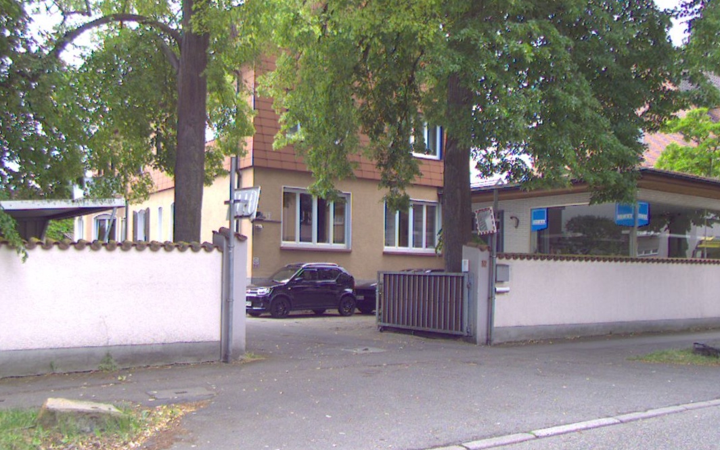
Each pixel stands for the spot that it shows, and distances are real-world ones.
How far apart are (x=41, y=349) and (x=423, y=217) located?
19390mm

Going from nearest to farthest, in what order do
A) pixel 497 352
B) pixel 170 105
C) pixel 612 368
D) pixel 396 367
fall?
pixel 396 367
pixel 612 368
pixel 497 352
pixel 170 105

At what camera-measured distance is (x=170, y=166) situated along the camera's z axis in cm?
1112

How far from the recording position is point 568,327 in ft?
50.7

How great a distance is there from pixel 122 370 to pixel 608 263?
11993 mm

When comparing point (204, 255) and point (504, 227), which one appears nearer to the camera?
point (204, 255)

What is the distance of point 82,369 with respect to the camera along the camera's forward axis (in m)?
8.61

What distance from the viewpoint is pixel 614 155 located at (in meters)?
13.8

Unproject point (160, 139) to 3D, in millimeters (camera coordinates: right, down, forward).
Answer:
(-3864, -1605, 12580)

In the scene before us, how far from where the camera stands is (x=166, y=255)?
9578mm

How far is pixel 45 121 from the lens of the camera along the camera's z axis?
485 inches

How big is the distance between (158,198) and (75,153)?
13674 millimetres

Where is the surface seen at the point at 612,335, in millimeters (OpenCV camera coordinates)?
(5335, 2300, 15073)

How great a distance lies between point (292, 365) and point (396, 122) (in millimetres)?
10471

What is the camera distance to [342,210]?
23.4 metres

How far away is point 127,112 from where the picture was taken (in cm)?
1221

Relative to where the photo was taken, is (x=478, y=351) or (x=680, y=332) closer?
(x=478, y=351)

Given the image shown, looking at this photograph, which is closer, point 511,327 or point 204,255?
point 204,255

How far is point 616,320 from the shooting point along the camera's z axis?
1668 cm

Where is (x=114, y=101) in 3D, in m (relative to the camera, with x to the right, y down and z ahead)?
(-4.66, -2.27, 12.25)

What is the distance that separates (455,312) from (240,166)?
1030 centimetres

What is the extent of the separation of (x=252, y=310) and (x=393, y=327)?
6489 mm

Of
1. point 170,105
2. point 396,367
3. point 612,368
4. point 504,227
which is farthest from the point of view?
point 504,227
